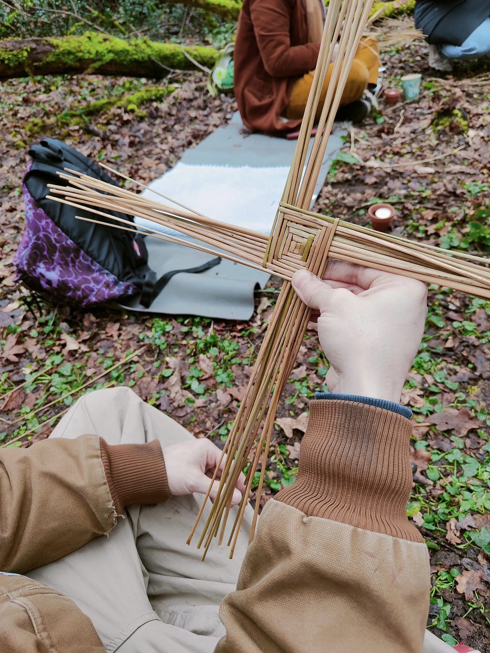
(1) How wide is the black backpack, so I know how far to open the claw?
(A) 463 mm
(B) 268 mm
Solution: (B) 268 mm
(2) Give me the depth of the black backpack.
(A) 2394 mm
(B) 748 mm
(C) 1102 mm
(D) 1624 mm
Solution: (C) 1102 mm
